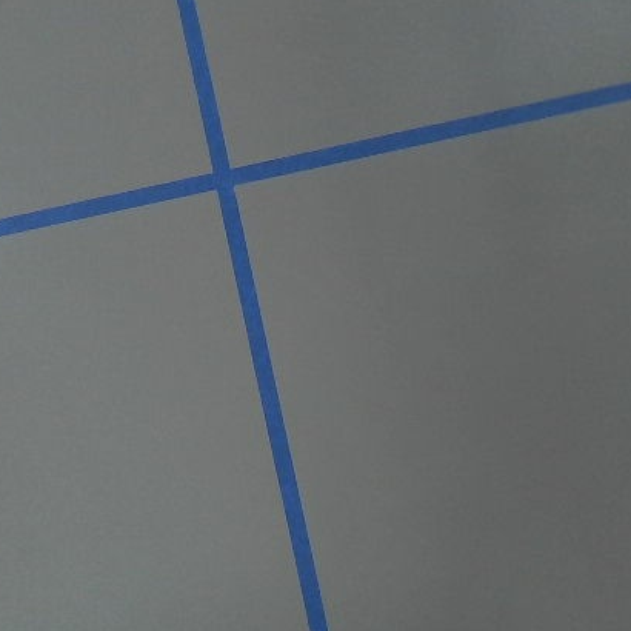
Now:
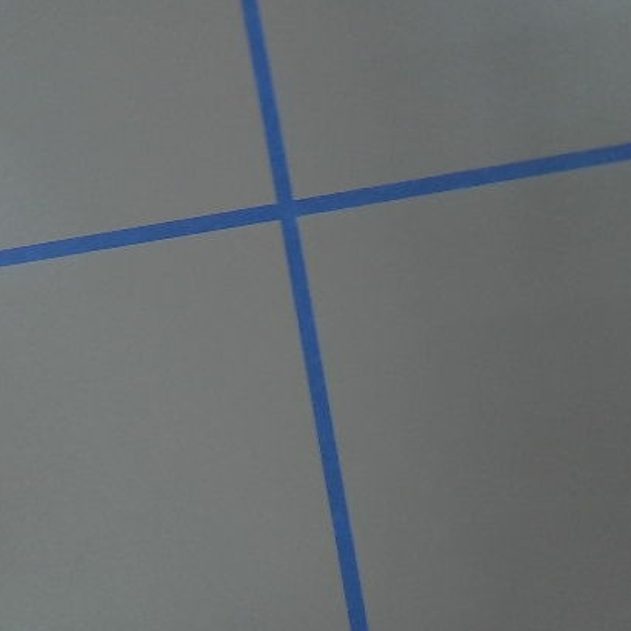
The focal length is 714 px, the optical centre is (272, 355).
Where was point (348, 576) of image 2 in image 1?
[302, 551]
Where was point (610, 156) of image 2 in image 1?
[552, 109]
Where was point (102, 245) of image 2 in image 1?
[34, 224]
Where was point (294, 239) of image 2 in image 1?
[233, 209]
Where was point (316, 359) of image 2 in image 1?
[260, 331]
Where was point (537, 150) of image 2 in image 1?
[478, 106]
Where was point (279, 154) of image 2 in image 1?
[213, 122]
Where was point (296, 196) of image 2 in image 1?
[233, 164]
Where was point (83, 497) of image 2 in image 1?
[28, 484]
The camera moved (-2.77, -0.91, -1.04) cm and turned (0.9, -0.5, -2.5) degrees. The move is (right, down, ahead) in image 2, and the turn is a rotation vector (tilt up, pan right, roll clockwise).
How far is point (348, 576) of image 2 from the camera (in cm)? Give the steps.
Same point in image 1: (302, 551)
Lens distortion: small
Without the rotation = (302, 551) rotated by (-0.9, 0.5, 2.5) degrees = (300, 564)
Parallax in x = 300 - 348 = -48 px
Pixels from centre = 300 - 272 = 28 px
Depth = (focal length · move right - pixels from centre · move ahead) / parallax = (714 · (-2.77) - 28 · (-1.04)) / (-48) = (-1977.78 - (-29.12)) / (-48) = -1948.66 / (-48) = 40.6 cm
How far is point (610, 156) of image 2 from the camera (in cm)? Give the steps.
Same point in image 1: (552, 109)
Lens distortion: small
Without the rotation = (552, 109) rotated by (-0.9, 0.5, 2.5) degrees = (568, 133)
Parallax in x = 568 - 610 = -42 px
Pixels from centre = 568 - 272 = 296 px
Depth = (focal length · move right - pixels from centre · move ahead) / parallax = (714 · (-2.77) - 296 · (-1.04)) / (-42) = (-1977.78 - (-307.84)) / (-42) = -1669.94 / (-42) = 39.8 cm
